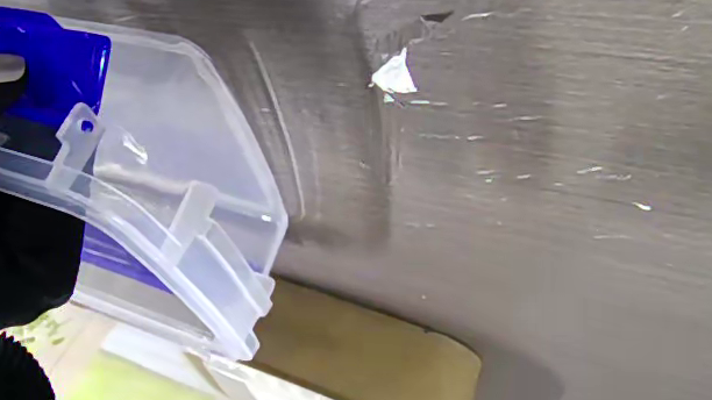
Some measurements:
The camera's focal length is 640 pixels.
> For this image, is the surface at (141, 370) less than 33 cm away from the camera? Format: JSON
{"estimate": false}
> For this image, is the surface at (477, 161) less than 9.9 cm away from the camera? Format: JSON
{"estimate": false}
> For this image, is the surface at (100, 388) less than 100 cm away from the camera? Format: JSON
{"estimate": true}
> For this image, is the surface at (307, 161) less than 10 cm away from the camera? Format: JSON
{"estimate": false}
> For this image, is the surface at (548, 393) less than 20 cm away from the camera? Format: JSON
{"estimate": false}
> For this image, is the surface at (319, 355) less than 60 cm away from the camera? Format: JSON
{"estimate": true}
